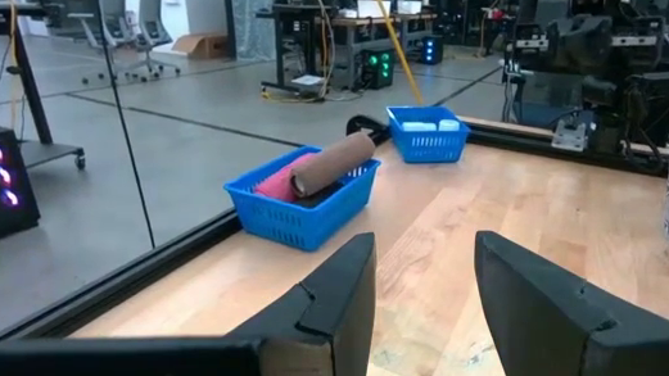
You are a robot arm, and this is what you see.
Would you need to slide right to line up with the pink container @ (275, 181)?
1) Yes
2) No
2
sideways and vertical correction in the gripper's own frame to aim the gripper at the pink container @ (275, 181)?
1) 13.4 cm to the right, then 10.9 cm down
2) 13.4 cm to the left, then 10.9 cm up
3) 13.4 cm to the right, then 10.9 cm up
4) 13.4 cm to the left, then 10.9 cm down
4
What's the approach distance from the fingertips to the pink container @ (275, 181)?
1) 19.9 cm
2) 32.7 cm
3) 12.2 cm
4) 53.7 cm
2
